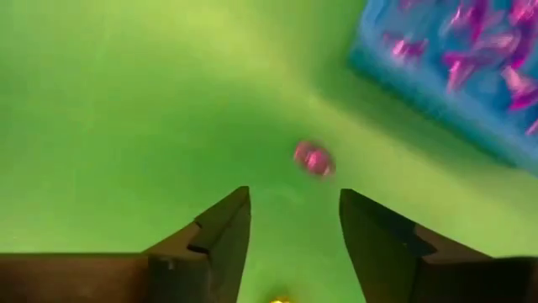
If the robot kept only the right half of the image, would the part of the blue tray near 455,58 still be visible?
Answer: Yes
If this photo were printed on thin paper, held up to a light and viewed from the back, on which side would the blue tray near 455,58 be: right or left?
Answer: Left
